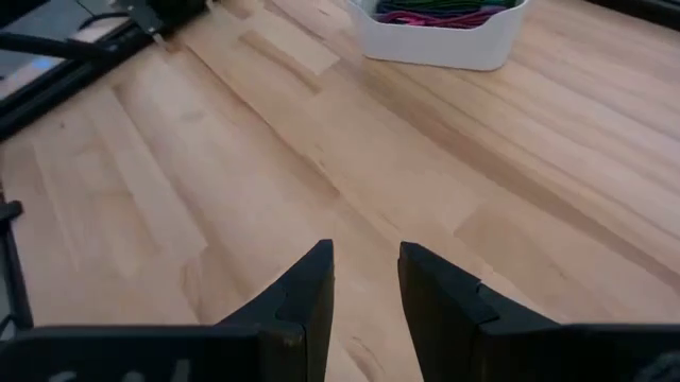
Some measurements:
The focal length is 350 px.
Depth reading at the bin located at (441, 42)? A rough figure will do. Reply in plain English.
Estimated at 0.38 m.
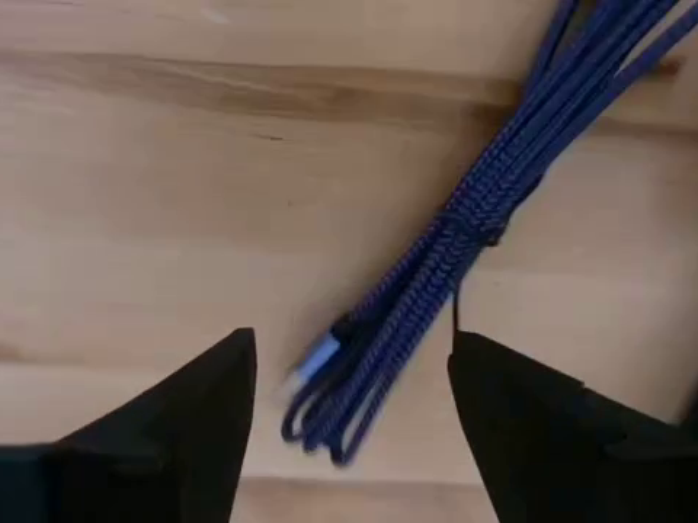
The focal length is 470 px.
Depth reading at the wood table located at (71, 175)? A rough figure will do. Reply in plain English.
Estimated at 0.12 m.
